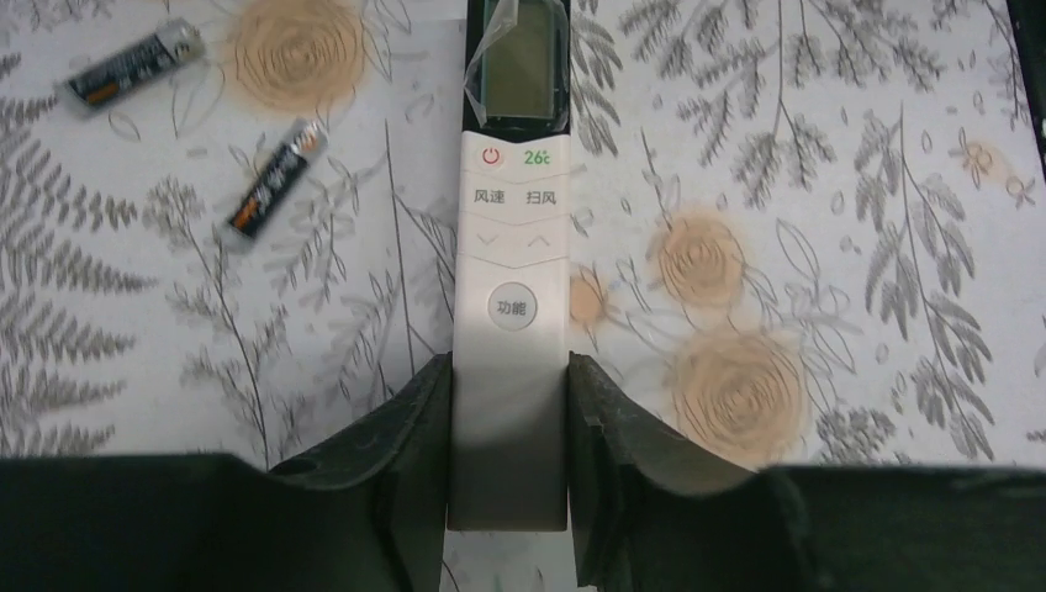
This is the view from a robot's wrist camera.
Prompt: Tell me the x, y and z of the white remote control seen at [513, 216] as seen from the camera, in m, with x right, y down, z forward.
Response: (-0.003, -0.022, 0.136)

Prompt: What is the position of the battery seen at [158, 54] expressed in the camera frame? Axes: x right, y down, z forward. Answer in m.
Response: (-0.110, -0.074, 0.157)

